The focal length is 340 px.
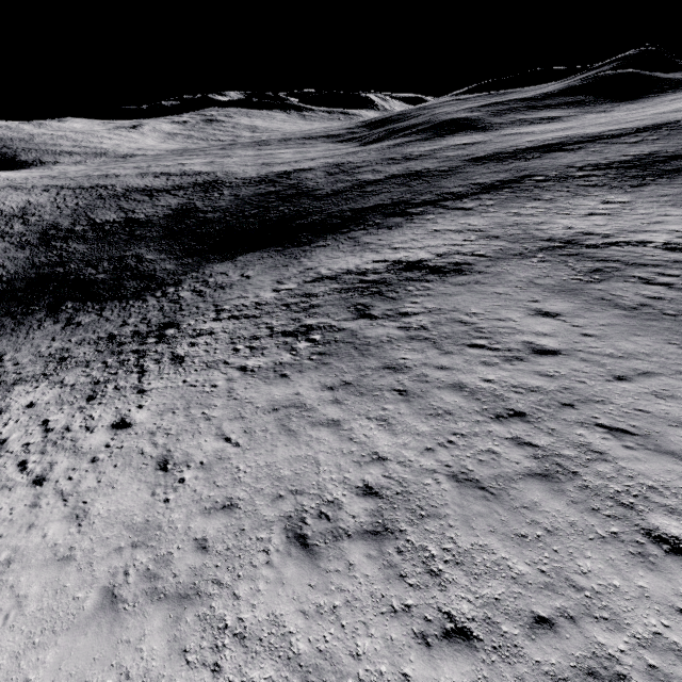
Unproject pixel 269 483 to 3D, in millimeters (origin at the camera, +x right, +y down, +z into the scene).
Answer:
(-1992, 3940, 9445)

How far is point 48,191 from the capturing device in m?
76.9

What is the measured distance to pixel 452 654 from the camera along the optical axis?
5.36 m

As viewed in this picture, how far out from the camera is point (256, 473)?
32.5 ft

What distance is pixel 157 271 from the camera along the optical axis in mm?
42281

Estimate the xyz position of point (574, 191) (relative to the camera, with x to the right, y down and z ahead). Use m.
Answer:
(20.15, -12.90, 29.38)

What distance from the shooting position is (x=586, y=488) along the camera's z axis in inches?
289

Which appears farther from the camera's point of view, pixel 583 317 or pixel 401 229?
pixel 401 229

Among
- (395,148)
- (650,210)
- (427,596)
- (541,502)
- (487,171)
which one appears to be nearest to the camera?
(427,596)

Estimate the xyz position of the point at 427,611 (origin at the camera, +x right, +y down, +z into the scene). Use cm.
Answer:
(151, 471, 594)

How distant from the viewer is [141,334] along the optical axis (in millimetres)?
27422

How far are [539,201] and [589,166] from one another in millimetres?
11027

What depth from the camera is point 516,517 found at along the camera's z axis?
711cm

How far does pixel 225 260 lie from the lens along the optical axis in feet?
134

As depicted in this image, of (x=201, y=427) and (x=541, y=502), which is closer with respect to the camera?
(x=541, y=502)

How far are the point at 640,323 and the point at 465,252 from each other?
40.7 feet

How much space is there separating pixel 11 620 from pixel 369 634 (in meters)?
7.87

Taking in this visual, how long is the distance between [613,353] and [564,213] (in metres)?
18.7

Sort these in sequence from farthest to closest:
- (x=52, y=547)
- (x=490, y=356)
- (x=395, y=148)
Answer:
(x=395, y=148) → (x=490, y=356) → (x=52, y=547)

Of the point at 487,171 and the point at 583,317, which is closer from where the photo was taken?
the point at 583,317

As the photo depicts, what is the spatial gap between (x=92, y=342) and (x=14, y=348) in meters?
10.2

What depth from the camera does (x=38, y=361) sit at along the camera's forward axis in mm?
27656

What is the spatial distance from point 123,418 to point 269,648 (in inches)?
498
